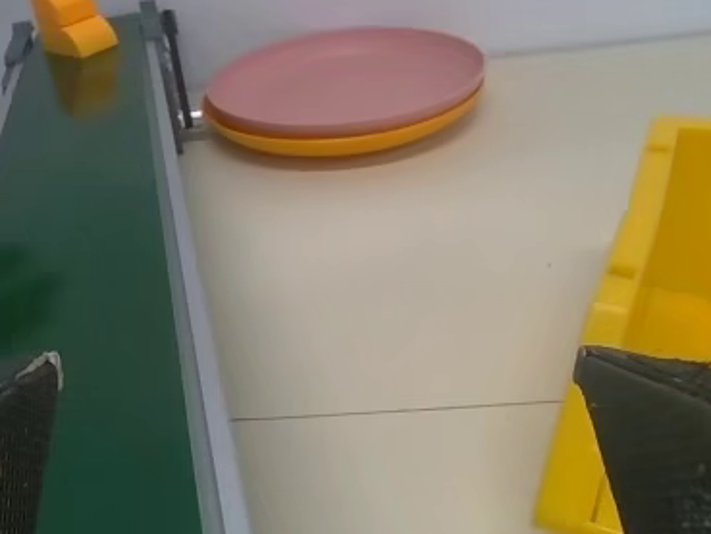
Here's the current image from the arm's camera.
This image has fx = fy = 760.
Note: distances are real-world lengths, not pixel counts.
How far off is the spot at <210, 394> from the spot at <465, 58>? 46.0 centimeters
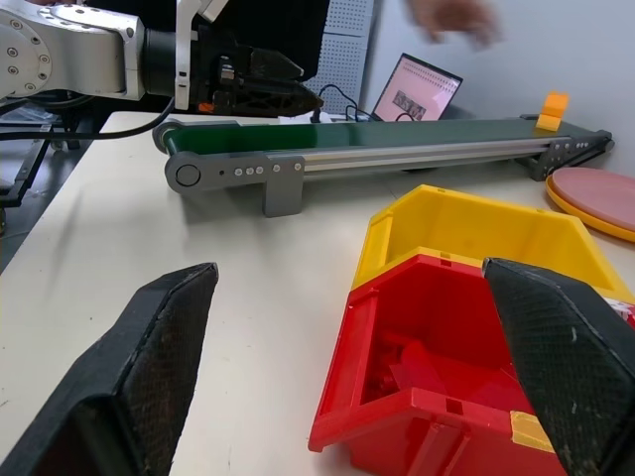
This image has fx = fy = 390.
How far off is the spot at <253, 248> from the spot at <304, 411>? 17.6 centimeters
